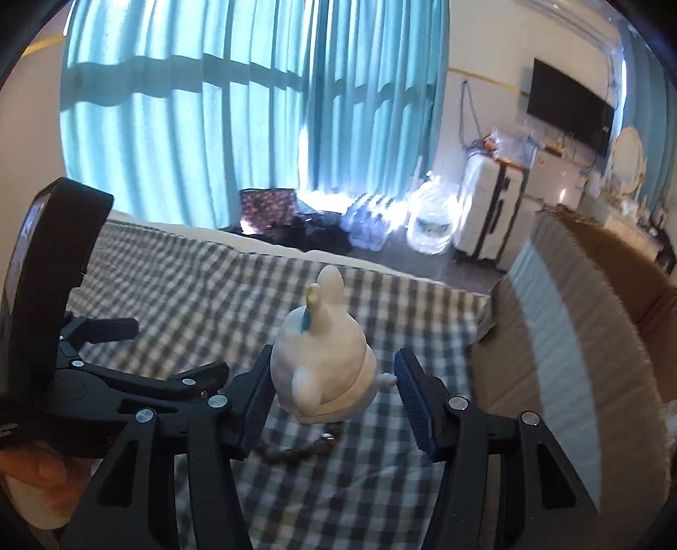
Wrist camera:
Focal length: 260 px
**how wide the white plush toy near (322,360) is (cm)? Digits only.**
3.9

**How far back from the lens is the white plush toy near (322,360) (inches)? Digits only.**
3.4

